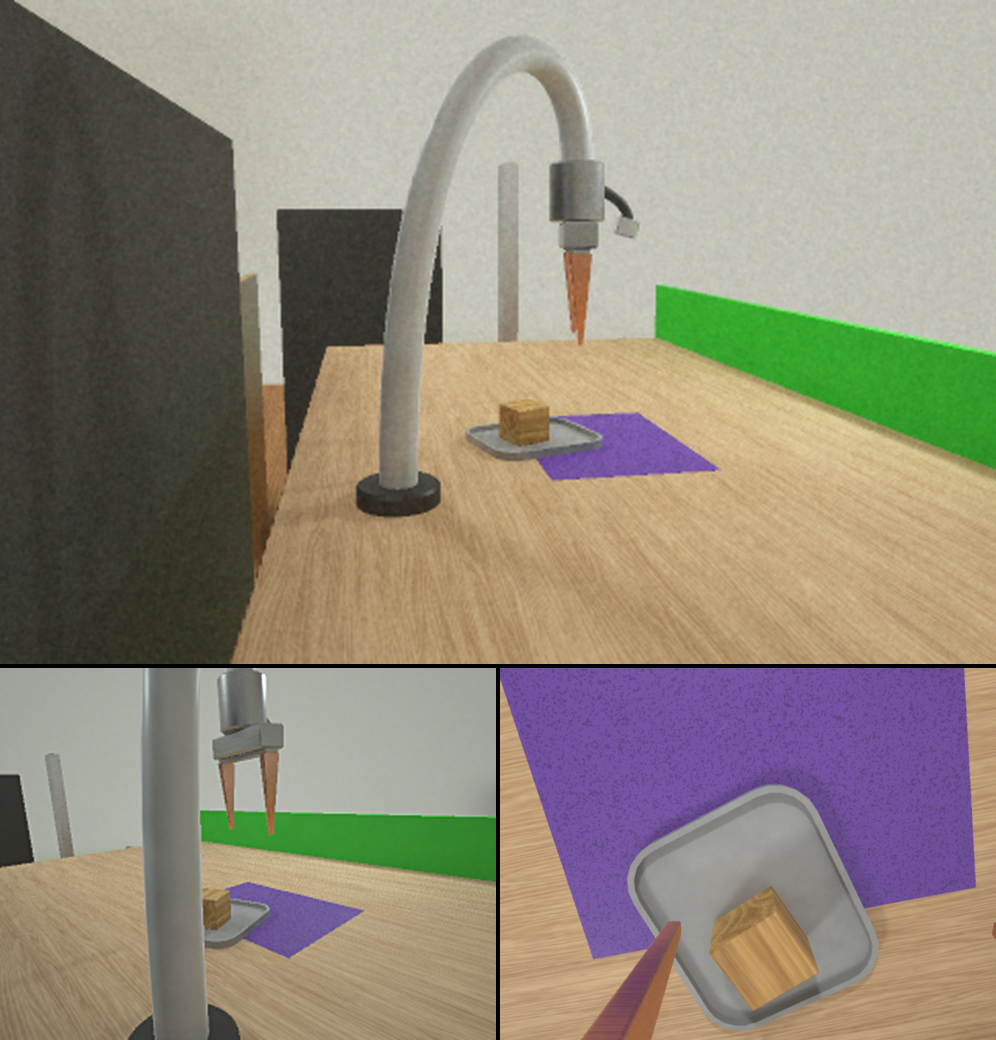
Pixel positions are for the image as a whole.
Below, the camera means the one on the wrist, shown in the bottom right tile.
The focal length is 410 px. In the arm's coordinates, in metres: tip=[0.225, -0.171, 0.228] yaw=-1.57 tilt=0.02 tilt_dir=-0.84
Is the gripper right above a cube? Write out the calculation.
Cube: pixel (762, 949)
Going straight down, the gripper lands at: (790, 837)
Gap right in the image ≈ -0.021 m
Gap up in the image ≈ -0.058 m
Image right, in the arm's axes = (cos(yaw), sin(yaw)) = (cos(-1.57), sin(-1.57)) = (0.001, -1.000)
Image up, in the arm's axes = (-sin(yaw), cos(yaw)) = (1.000, 0.001)
Move = gap right × image right + gap up × image up = -0.021 × (0.001, -1.000) + (-0.058) × (1.000, 0.001) = (-0.058, 0.021) m
Target = tip + move = (0.225, -0.171) + (-0.058, 0.021) = (0.167, -0.150) m
Length of the move = √((-0.058)² + 0.021²) = 0.062 m
Lined up (within 0.02 m)? 0.062 ≥ 0.02, so no
